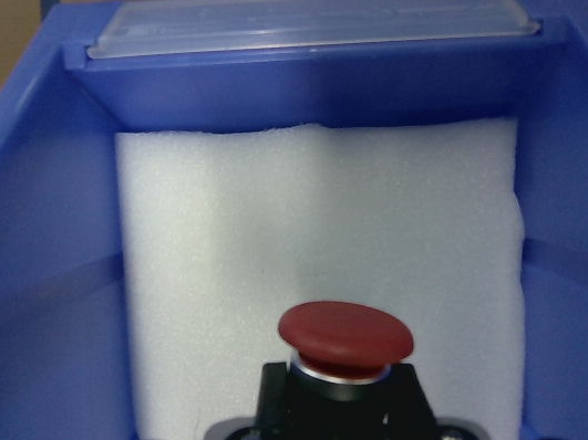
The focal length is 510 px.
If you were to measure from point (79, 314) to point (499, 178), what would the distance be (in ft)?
0.595

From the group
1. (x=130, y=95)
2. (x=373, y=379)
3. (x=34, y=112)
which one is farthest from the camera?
(x=130, y=95)

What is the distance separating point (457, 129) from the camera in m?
0.213

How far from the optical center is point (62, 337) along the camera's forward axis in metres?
0.199

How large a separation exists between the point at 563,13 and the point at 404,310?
0.424 ft

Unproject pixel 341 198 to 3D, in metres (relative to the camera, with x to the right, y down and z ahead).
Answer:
(0.020, -0.009, 0.215)

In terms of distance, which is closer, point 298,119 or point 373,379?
point 373,379

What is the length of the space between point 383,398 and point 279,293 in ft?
0.298

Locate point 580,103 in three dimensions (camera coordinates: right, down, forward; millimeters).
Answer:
(100, -41, 175)

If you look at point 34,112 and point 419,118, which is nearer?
point 34,112

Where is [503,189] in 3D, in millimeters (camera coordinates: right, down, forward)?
(89, -13, 215)

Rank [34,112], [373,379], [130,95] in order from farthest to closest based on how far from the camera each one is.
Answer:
[130,95] → [34,112] → [373,379]

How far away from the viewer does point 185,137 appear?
220 mm

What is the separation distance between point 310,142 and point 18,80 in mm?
111

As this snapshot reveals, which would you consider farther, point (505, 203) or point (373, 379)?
point (505, 203)

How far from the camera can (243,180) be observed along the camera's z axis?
0.217 meters

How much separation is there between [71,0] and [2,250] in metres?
0.138

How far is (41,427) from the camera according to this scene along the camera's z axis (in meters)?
0.186

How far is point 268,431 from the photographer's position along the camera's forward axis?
0.384 ft

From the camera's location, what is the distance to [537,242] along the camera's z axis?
0.208 metres

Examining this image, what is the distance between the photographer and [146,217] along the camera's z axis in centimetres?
22.4

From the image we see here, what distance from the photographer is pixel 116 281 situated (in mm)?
225
